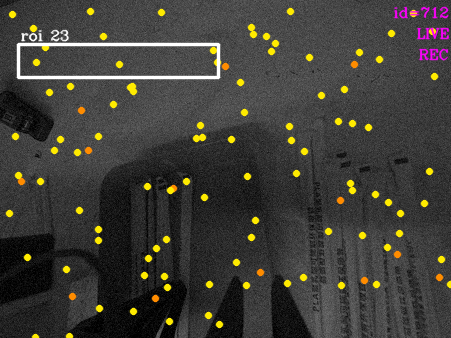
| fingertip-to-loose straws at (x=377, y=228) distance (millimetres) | 140 |
